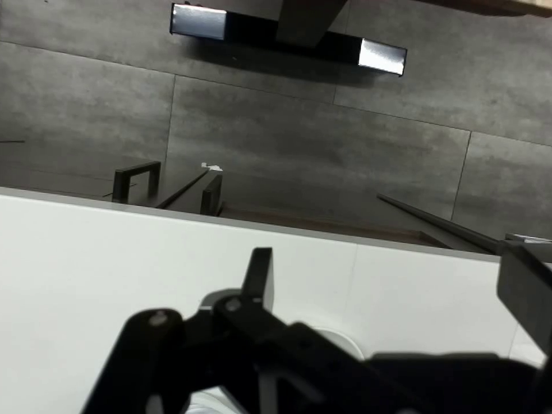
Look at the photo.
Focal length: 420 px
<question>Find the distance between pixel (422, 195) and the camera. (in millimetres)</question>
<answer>roughly 1411 mm</answer>
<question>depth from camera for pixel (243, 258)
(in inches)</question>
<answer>roughly 17.6 in</answer>
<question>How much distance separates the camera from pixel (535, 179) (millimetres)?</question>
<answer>roughly 1419 mm</answer>
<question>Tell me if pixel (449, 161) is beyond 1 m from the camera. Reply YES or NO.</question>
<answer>YES</answer>
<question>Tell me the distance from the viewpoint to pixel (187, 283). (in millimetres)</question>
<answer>roughly 448 mm</answer>
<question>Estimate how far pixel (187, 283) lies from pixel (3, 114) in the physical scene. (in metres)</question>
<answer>roughly 1.223 m</answer>
